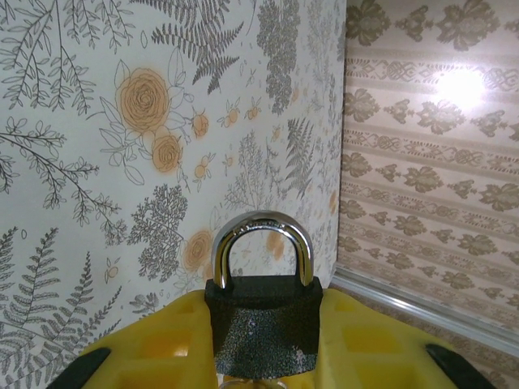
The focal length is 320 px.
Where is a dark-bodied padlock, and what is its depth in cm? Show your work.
Position in the image: (263, 315)
Edges: (205, 294), (322, 294)
Apparent size = 322 - 205 = 117 px
Physical size ≈ 3.3 cm
Depth = focal length * physical size / apparent size = 320 * 3.3 / 117 = 9.0 cm
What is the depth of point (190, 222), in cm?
27.5
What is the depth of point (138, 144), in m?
0.20
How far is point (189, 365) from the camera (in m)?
0.07
